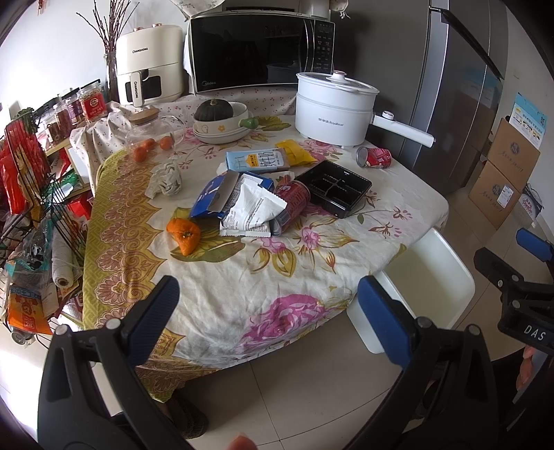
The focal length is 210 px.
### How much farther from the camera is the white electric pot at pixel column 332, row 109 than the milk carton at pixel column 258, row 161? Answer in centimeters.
6.3 centimeters

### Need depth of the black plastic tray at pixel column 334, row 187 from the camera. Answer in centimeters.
37.4 centimeters

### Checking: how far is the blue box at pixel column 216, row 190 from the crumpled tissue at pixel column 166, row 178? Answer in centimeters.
13.1 centimeters

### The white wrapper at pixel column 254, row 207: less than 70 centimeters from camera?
Yes

